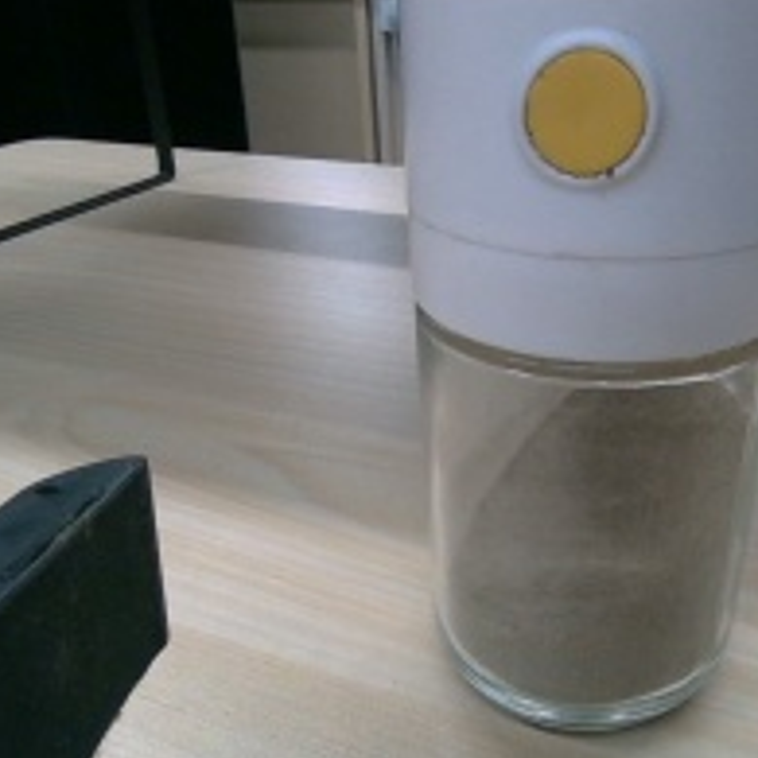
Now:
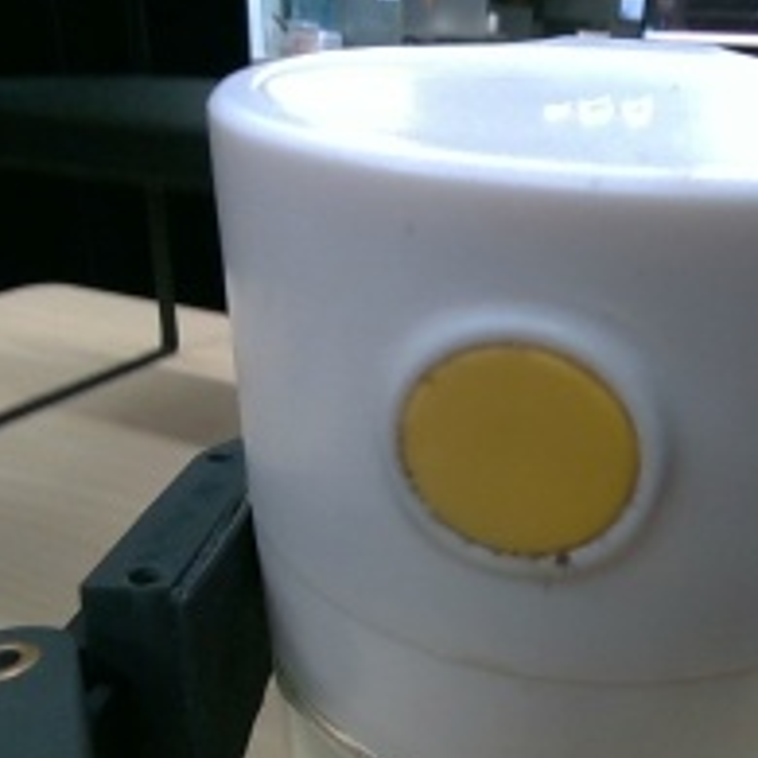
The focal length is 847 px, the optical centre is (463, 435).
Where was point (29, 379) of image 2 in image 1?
[34, 204]
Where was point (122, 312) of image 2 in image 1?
[118, 154]
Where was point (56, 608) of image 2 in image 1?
[91, 352]
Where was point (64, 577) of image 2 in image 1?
[94, 332]
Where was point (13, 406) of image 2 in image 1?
[23, 223]
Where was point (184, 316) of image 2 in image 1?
[179, 153]
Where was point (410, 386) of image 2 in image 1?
moved
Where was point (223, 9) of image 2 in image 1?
out of view
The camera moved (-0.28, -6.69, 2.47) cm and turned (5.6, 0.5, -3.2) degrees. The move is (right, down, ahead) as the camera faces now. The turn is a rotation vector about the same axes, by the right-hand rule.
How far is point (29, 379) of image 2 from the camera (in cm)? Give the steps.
In image 1: (34, 204)
Lens distortion: small
With the camera's turn undone = (34, 204) rotated by (-5.6, -0.5, 3.2) degrees = (46, 267)
Disparity in y = 267 - 379 = -112 px
Pixels from centre = 267 - 435 = -168 px
Depth = (focal length * move down - pixels from centre * move ahead) / disparity = (847 * (-6.69) - (-168) * 2.47) / (-112) = (-5666.43 - (-414.96)) / (-112) = -5251.47 / (-112) = 46.9 cm
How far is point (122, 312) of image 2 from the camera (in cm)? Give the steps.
In image 1: (118, 154)
Lens distortion: small
With the camera's turn undone = (118, 154) rotated by (-5.6, -0.5, 3.2) degrees = (133, 224)
Disparity in y = 224 - 312 = -88 px
Pixels from centre = 224 - 435 = -211 px
Depth = (focal length * move down - pixels from centre * move ahead) / disparity = (847 * (-6.69) - (-211) * 2.47) / (-88) = (-5666.43 - (-521.17)) / (-88) = -5145.26 / (-88) = 58.5 cm
